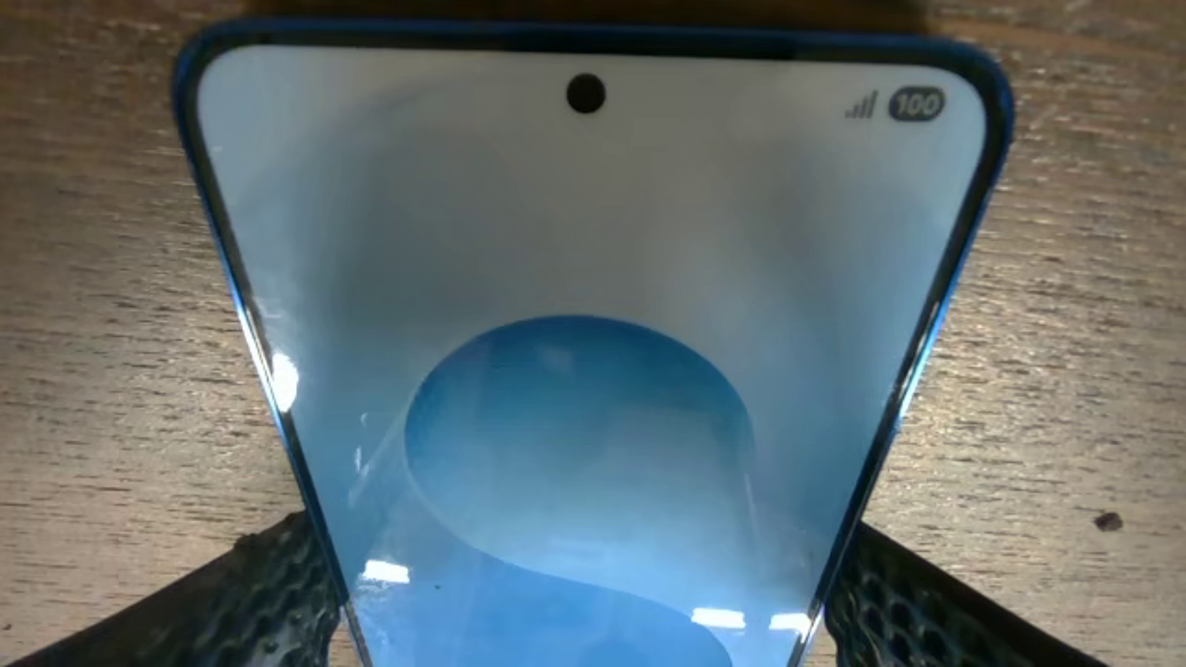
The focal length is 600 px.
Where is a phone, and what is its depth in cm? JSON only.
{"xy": [595, 239], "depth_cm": 5.9}
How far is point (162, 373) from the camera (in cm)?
8.1
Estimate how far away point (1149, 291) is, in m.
0.072
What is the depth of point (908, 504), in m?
0.091
